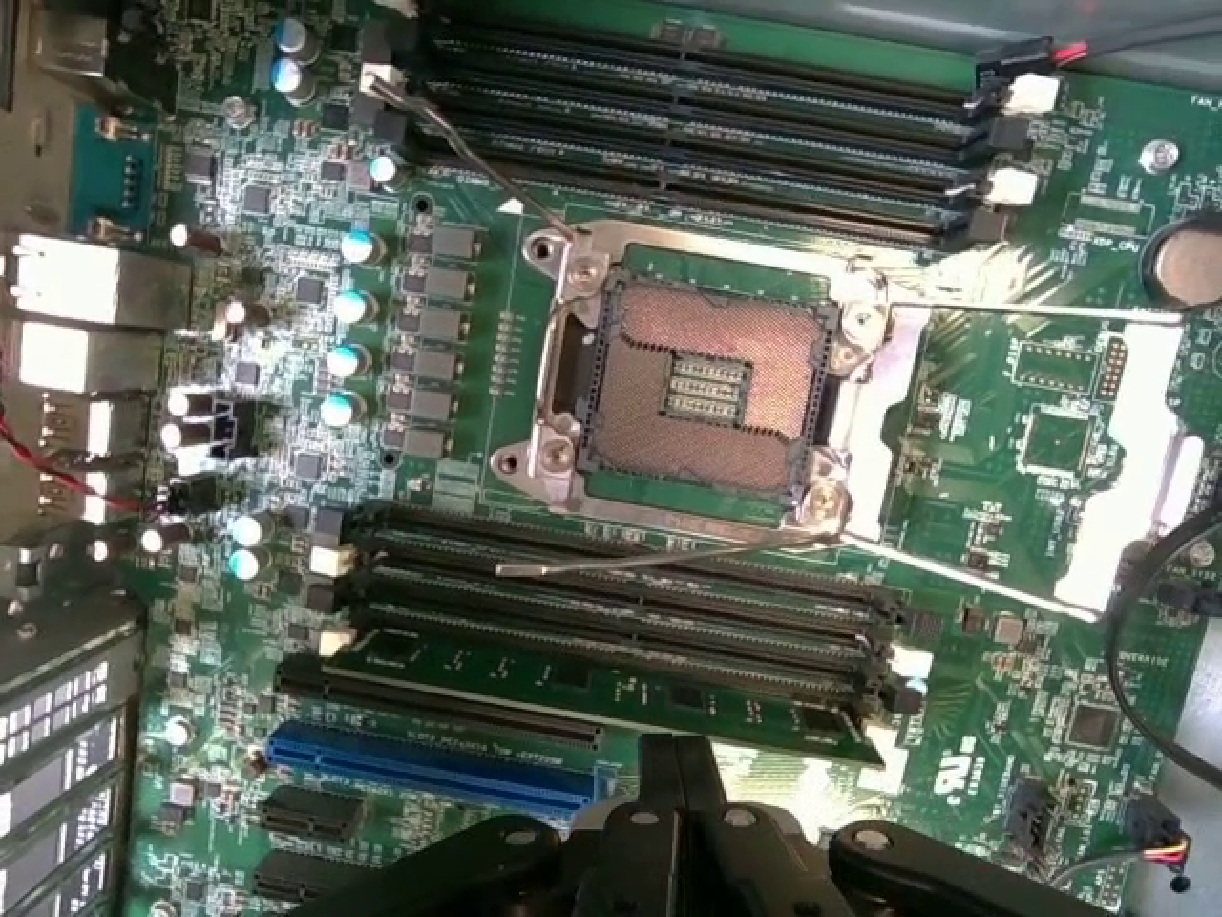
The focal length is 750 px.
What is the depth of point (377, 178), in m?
0.184
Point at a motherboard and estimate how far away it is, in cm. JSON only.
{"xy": [993, 480], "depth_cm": 19.7}
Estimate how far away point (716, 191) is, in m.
0.185
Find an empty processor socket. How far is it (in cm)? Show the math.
Pixel: (697, 383)
Edges: (596, 370), (822, 408)
Apparent size = √((822 - 596)² + (408 - 370)²) = 229 px
Physical size ≈ 5.9 cm
Distance from the camera = focal length · physical size / apparent size = 750 · 5.9 / 229 = 19.3 cm
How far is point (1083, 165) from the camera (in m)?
0.186
